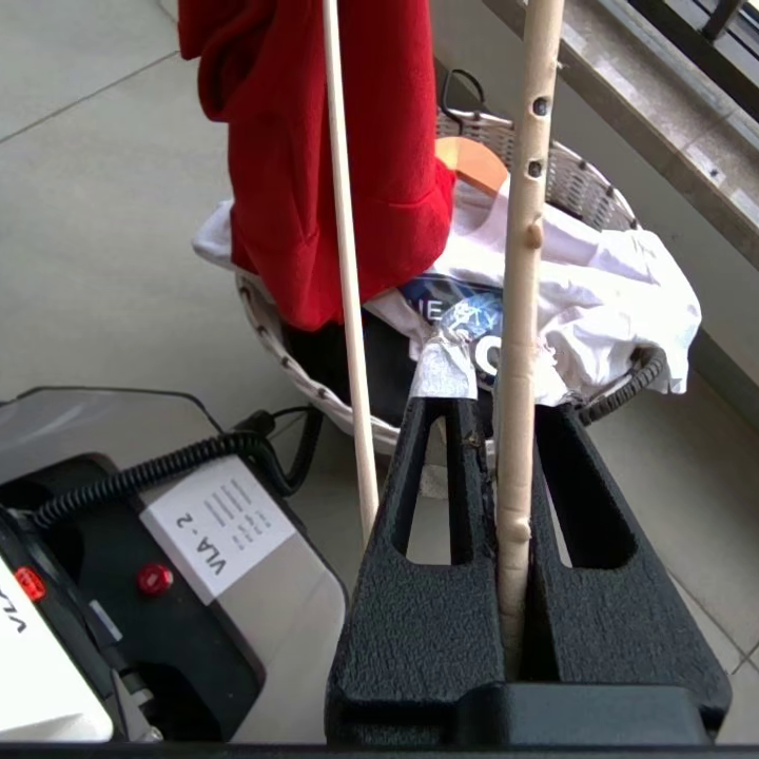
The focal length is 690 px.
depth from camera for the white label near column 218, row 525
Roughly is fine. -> Around 61 cm.
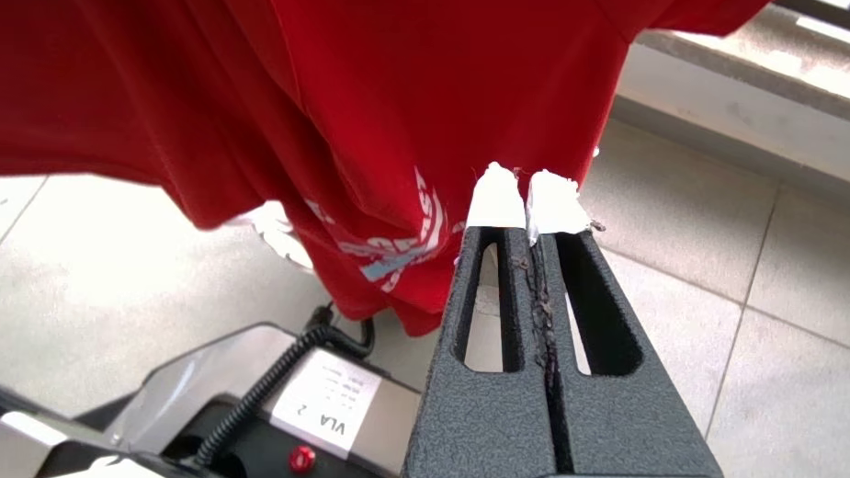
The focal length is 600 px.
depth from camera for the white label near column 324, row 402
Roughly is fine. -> Around 69 cm.
